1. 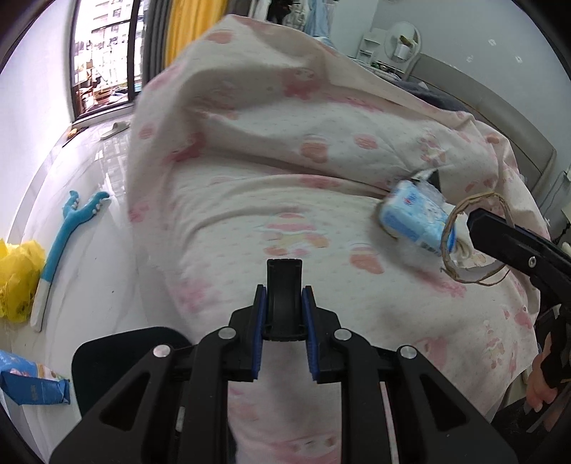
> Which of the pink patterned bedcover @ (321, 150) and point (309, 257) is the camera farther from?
pink patterned bedcover @ (321, 150)
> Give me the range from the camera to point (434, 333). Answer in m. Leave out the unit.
0.132
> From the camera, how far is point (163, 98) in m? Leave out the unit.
0.174
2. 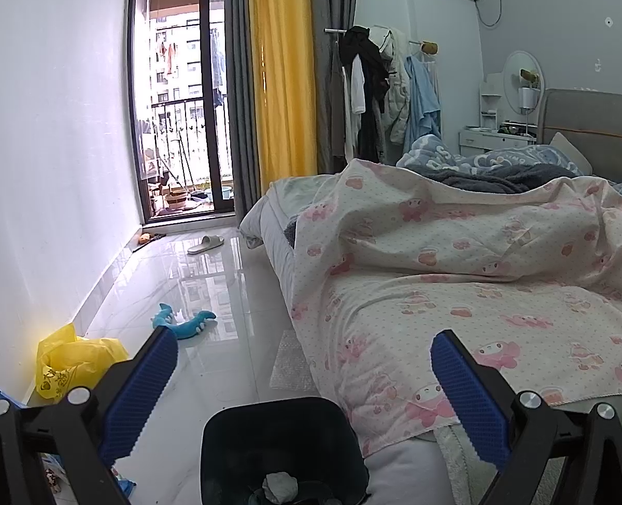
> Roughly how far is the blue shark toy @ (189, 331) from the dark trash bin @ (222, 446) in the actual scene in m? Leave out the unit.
0.699
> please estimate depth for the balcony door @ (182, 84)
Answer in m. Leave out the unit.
2.649
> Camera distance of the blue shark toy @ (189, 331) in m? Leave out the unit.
1.074
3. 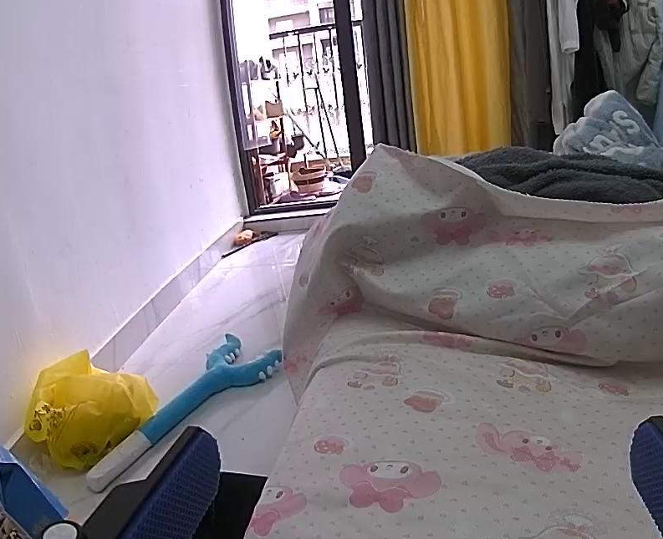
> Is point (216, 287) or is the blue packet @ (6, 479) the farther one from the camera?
point (216, 287)
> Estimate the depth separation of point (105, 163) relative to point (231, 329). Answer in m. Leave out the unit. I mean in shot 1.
0.772
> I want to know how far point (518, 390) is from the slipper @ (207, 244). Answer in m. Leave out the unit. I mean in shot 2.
1.861
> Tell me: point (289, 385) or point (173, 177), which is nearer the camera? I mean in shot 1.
point (289, 385)
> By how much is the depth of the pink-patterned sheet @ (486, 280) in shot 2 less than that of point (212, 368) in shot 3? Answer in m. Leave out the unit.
0.885
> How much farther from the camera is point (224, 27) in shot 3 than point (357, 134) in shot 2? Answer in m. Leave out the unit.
0.434
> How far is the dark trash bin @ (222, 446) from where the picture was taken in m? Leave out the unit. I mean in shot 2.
0.441
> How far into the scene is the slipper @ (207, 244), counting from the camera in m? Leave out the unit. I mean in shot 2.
1.898
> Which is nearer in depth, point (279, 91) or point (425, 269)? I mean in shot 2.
point (425, 269)
